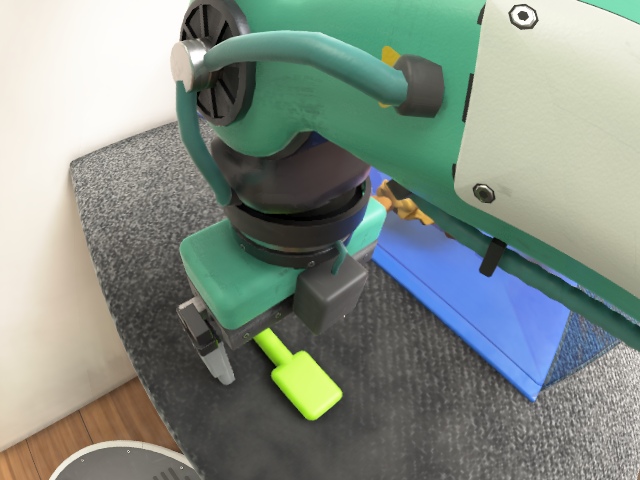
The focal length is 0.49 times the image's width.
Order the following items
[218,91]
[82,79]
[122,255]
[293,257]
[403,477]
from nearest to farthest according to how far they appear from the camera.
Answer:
1. [218,91]
2. [293,257]
3. [403,477]
4. [122,255]
5. [82,79]

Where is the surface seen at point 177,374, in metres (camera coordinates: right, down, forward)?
(-0.114, 0.107, 0.216)

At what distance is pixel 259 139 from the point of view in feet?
0.274

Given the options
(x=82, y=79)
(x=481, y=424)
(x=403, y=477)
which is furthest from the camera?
(x=82, y=79)

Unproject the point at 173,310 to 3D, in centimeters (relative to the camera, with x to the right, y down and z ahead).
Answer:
(-13.1, 6.3, 25.5)

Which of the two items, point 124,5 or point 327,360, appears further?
point 124,5

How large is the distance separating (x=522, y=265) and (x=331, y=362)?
8.07 inches

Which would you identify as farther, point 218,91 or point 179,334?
point 179,334

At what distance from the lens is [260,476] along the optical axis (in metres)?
0.174

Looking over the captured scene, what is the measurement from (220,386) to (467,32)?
0.252 meters

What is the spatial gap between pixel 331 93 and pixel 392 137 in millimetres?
16

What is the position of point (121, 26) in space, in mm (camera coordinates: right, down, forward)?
(-289, -311, 316)

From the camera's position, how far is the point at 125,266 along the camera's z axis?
27.7 centimetres

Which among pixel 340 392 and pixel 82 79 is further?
pixel 82 79

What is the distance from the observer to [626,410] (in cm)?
20.8

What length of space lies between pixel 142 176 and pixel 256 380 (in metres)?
0.316

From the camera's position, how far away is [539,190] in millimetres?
39

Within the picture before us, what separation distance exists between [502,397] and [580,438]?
11.9 cm

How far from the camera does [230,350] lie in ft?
0.784

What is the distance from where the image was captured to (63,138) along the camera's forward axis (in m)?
0.355

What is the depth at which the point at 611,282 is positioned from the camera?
0.040m

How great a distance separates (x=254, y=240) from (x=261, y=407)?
150 mm

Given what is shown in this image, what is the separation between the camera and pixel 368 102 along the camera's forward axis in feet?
0.178
